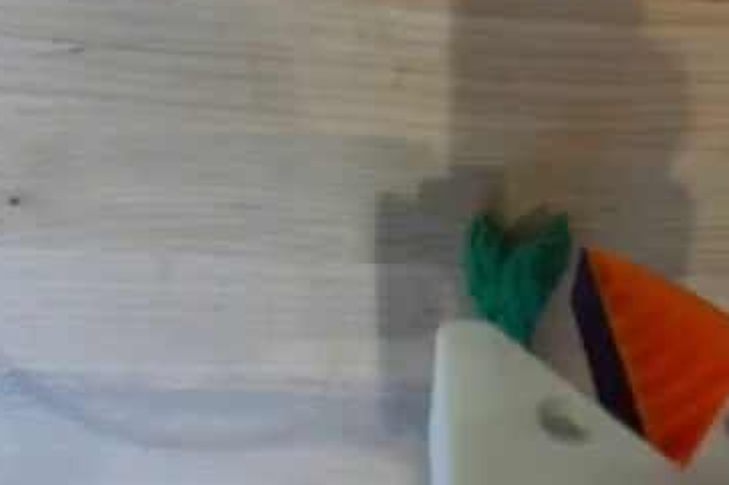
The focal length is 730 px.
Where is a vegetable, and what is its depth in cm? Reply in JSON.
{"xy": [512, 272], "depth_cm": 23.1}
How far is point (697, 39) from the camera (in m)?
0.231
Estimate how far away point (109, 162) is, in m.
0.240
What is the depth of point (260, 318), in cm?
26.0
